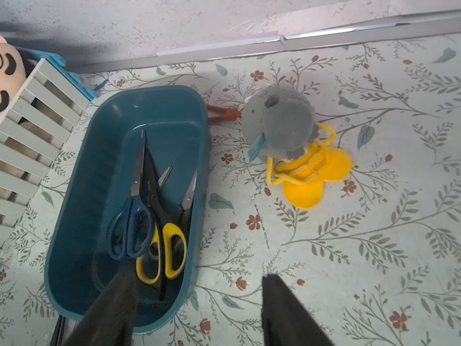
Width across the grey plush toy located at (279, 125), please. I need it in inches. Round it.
3

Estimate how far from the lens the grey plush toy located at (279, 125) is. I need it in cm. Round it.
26

